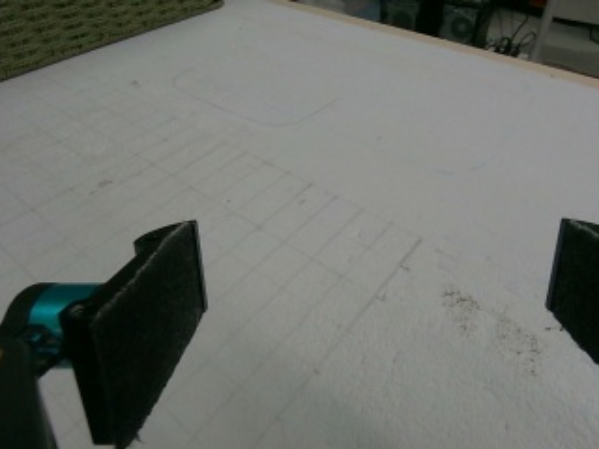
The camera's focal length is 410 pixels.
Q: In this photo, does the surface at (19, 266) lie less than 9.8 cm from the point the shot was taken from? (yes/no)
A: No
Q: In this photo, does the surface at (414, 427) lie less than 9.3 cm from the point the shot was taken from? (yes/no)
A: No
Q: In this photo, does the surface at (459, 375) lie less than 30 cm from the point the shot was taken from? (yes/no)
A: Yes
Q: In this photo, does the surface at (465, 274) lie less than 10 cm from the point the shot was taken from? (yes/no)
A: No
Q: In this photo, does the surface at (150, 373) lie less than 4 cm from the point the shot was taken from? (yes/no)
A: No
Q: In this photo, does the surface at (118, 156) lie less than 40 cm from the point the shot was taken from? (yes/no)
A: Yes
